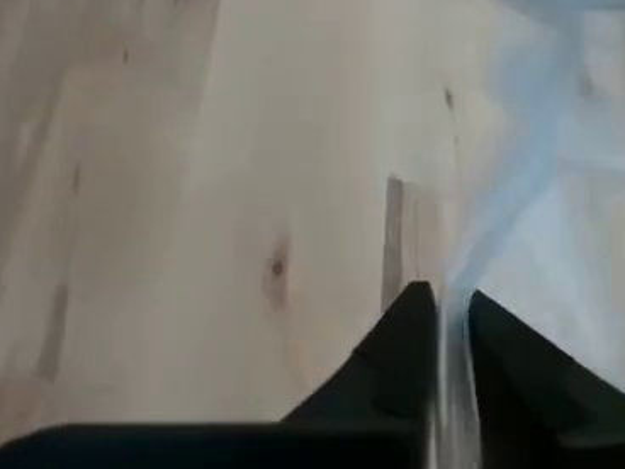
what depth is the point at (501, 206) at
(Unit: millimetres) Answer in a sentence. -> The camera is 291 mm from the point at (501, 206).
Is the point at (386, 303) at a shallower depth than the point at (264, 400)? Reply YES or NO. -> NO
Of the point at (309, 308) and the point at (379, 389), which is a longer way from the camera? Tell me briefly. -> The point at (309, 308), I'd say.
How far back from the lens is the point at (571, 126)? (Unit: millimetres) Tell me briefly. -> Somewhere near 348 mm.
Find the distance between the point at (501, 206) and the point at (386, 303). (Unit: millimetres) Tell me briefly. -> 102 mm
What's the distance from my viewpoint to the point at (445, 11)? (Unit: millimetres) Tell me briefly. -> 297 mm.
